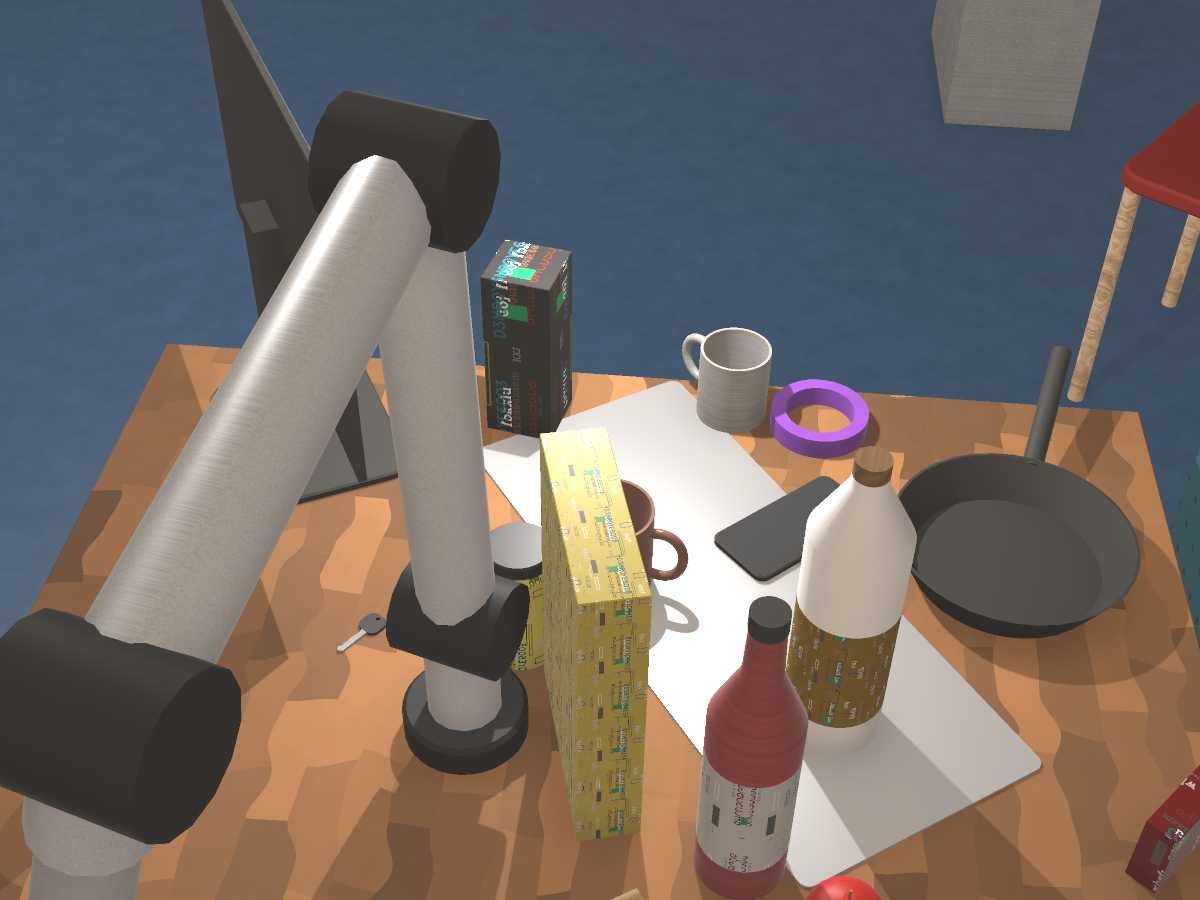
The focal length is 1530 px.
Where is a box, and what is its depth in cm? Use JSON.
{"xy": [594, 631], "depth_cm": 110.6}
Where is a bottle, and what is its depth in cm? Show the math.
Position in the image: (751, 764)
Opposite edges: (704, 741), (803, 754)
Span in the image = sqrt((803 - 704)^2 + (754 - 741)^2) = 100 px
Physical span ≈ 7.3 cm
Distance from the camera = focal length * physical span / span in the image = 1530 * 7.3 / 100 = 111.7 cm
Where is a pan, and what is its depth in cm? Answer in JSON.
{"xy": [1020, 535], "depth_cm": 155.2}
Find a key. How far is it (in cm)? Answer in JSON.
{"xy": [367, 627], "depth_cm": 144.8}
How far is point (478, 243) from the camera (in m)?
3.06
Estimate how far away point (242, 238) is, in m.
3.06
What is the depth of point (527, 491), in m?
1.59
